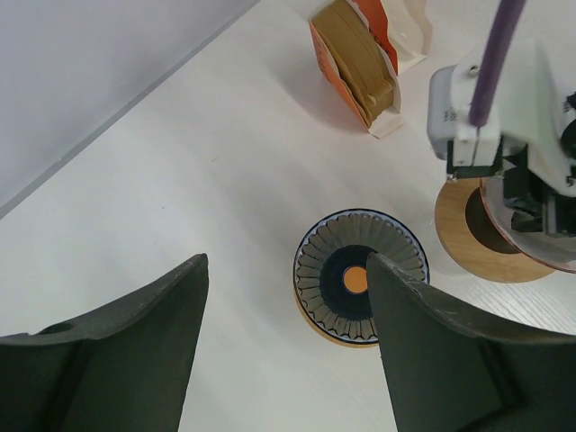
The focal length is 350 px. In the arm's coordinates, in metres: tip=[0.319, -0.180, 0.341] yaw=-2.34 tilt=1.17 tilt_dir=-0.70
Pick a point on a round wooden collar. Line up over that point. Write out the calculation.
Round wooden collar: pixel (507, 267)
Going straight down, the gripper lands at: (321, 292)
Error right in the image ≈ 0.164 m
Error up in the image ≈ 0.018 m
Image right, in the arm's axes = (cos(yaw), sin(yaw)) = (cos(-2.34), sin(-2.34)) = (-0.696, -0.718)
Image up, in the arm's axes = (-sin(yaw), cos(yaw)) = (0.718, -0.696)
Move = error right × image right + error up × image up = 0.164 × (-0.696, -0.718) + 0.018 × (0.718, -0.696) = (-0.101, -0.130) m
Goal = tip + move = (0.319, -0.180) + (-0.101, -0.130) = (0.218, -0.310) m
Distance to move = √((-0.101)² + (-0.130)²) = 0.165 m
Already lined up (within 0.02 m)? 0.165 ≥ 0.02, so no
